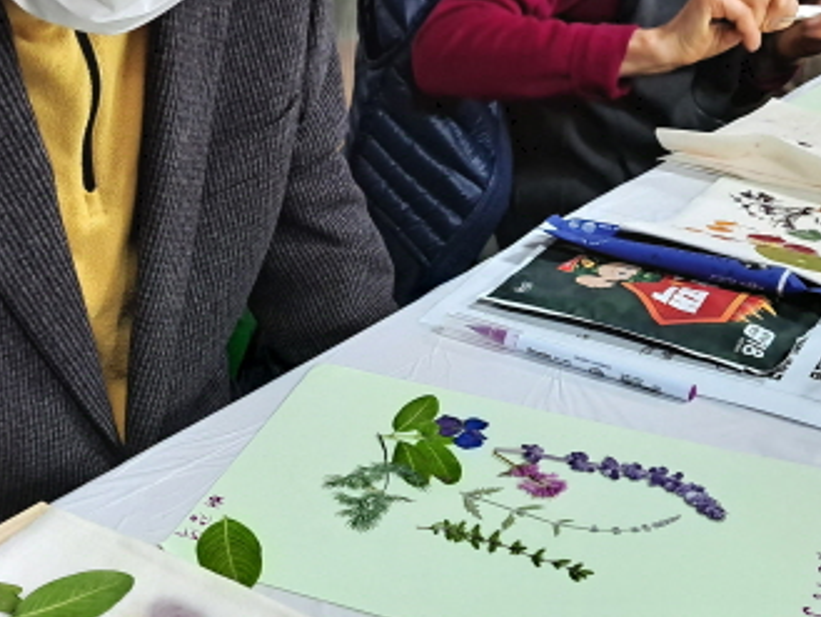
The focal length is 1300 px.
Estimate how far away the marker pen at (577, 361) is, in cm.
88.9
